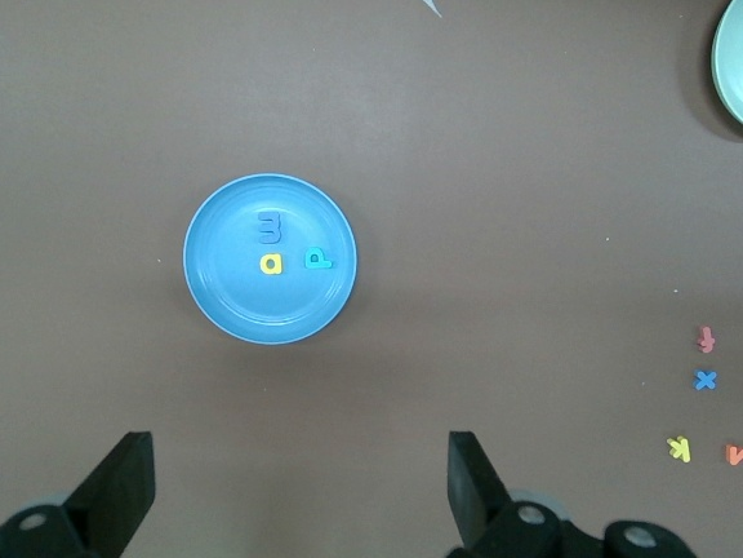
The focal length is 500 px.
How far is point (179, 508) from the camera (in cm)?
63.7
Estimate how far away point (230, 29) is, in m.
0.559
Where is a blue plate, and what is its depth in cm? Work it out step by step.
Pixel: (268, 244)
Edge pixels: (183, 259), (356, 259)
Apparent size = 356 - 183 = 173 px
Real size ≈ 19.8 cm
Distance from the camera = focal length × real size / apparent size = 500 × 19.8 / 173 = 57.2 cm
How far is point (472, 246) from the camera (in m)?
0.598
